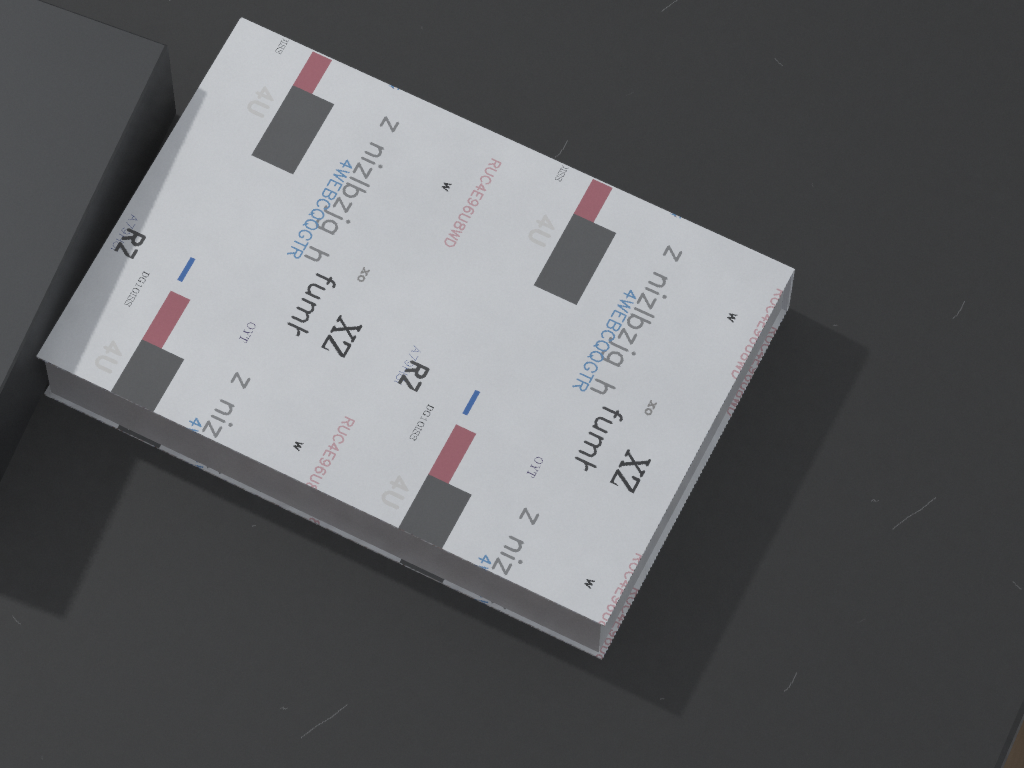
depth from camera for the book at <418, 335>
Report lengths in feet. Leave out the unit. 5.1
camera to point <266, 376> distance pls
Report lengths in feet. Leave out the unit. 5.1
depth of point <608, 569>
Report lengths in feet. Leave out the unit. 5.0
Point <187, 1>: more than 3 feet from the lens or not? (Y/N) Y
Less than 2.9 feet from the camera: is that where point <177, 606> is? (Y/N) N
